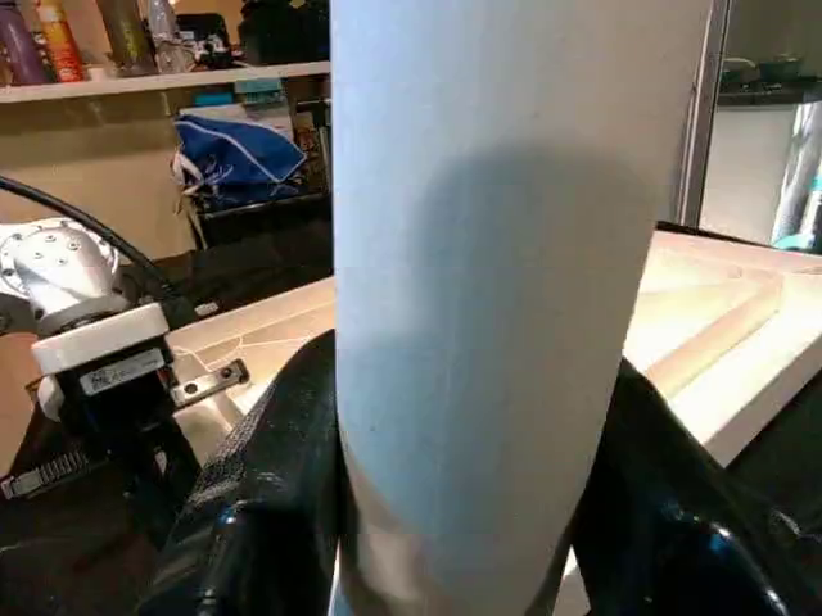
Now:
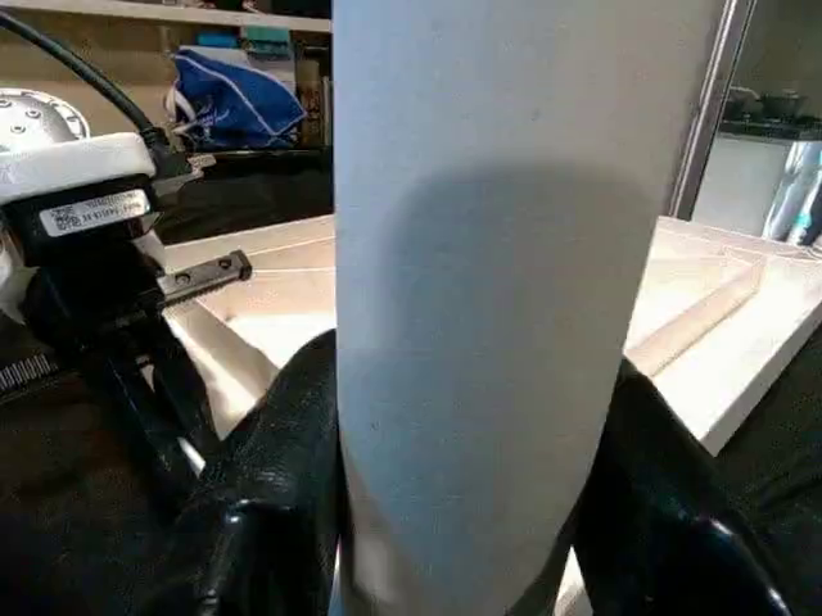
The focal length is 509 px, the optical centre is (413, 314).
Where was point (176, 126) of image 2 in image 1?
[185, 188]
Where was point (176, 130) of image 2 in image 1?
[186, 192]
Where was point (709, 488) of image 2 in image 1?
on the gripper
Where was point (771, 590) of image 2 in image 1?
on the gripper
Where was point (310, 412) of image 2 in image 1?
on the gripper
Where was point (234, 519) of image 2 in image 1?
on the gripper
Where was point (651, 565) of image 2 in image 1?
on the gripper
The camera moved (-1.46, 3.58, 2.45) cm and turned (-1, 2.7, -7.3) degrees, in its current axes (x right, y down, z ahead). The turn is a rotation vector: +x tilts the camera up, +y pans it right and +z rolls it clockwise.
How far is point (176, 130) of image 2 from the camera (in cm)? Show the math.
In image 1: (186, 192)
Lens distortion: small
With the camera's turn undone = (186, 192) rotated by (1, -2.7, 7.3) degrees = (174, 150)
Shift in y = 150 - 130 = 20 px
Pixels from centre = 150 - 314 = -164 px
Depth = (focal length × move down - pixels from centre × move ahead) / shift = (509 × 3.58 - (-164) × 2.45) / 20 = (1822.22 - (-401.8)) / 20 = 2224.02 / 20 = 111.2 cm
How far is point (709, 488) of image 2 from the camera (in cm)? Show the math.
In image 1: it moves with the camera, so can't triangulate
Depth by eye ≈ 5.5 cm
